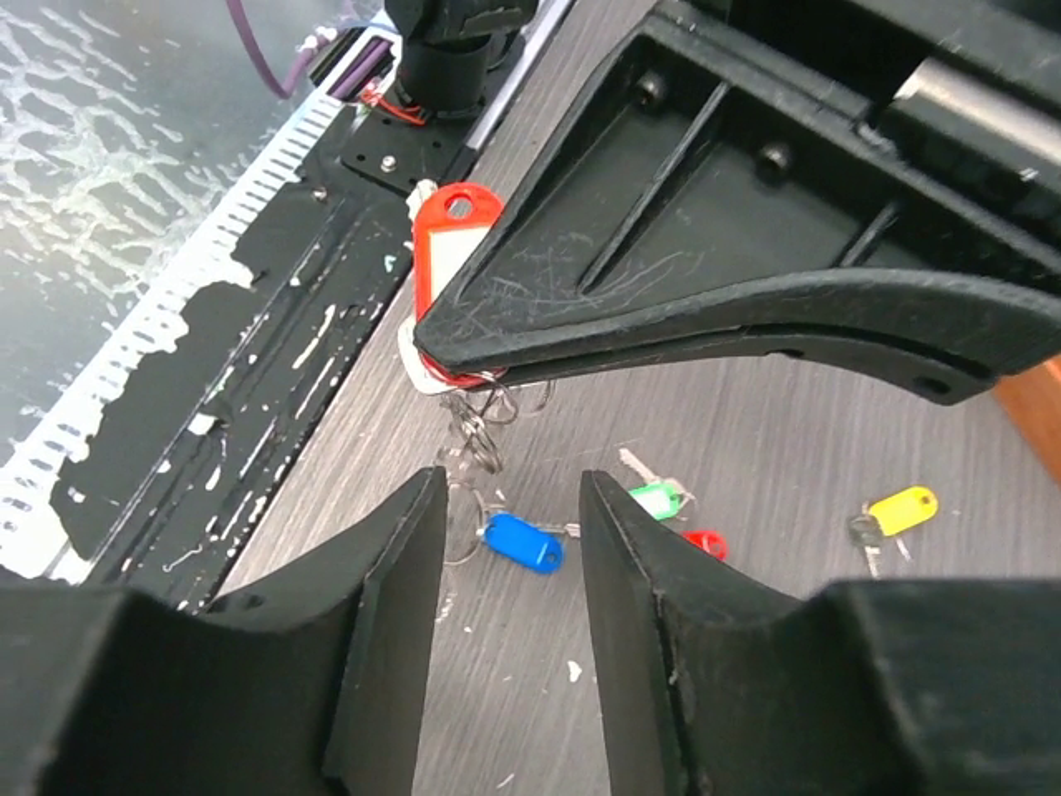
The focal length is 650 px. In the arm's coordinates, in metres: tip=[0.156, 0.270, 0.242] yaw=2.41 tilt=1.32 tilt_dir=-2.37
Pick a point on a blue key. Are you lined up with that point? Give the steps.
Blue key: pixel (509, 538)
Where the gripper would land if lowered straight down: (415, 613)
Error right in the image ~ 0.050 m
Error up in the image ~ 0.041 m
Image right, in the arm's axes = (cos(yaw), sin(yaw)) = (cos(2.41), sin(2.41)) = (-0.744, 0.668)
Image up, in the arm's axes = (-sin(yaw), cos(yaw)) = (-0.668, -0.744)
Move = error right * image right + error up * image up = 0.050 * (-0.744, 0.668) + 0.041 * (-0.668, -0.744) = (-0.065, 0.003) m
Goal = tip + move = (0.156, 0.270) + (-0.065, 0.003) = (0.091, 0.273) m
Length of the move = sqrt((-0.065)**2 + 0.003**2) = 0.065 m
Lined up (within 0.02 m)? 0.065 >= 0.02, so no
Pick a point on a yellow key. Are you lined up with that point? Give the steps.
Yellow key: pixel (912, 506)
Where the gripper would land if lowered straight down: (415, 613)
Error right in the image ~ 0.321 m
Error up in the image ~ 0.072 m
Image right, in the arm's axes = (cos(yaw), sin(yaw)) = (cos(2.41), sin(2.41)) = (-0.744, 0.668)
Image up, in the arm's axes = (-sin(yaw), cos(yaw)) = (-0.668, -0.744)
Move = error right * image right + error up * image up = 0.321 * (-0.744, 0.668) + 0.072 * (-0.668, -0.744) = (-0.287, 0.161) m
Goal = tip + move = (0.156, 0.270) + (-0.287, 0.161) = (-0.131, 0.431) m
Length of the move = sqrt((-0.287)**2 + 0.161**2) = 0.329 m
Lined up (within 0.02 m)? 0.329 >= 0.02, so no
